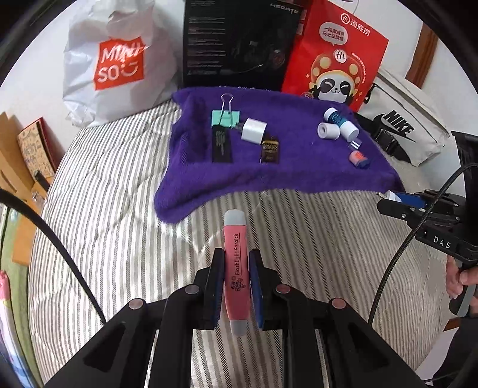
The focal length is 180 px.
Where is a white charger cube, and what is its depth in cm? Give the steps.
Pixel: (253, 129)
Endpoints: (242, 128), (263, 134)
Size in pixels = √((263 - 242)² + (134 - 128)²) = 22 px
Actual size ≈ 2.9 cm
Distance = focal length · actual size / size in pixels = 180 · 2.9 / 22 = 23.7 cm
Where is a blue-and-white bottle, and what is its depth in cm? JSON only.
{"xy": [339, 120], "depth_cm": 28.5}
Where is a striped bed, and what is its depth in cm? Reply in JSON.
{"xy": [105, 238], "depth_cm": 15.6}
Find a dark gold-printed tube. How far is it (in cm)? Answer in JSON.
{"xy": [270, 150], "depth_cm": 22.6}
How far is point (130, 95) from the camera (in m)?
0.23
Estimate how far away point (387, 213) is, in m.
0.16
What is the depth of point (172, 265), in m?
0.15
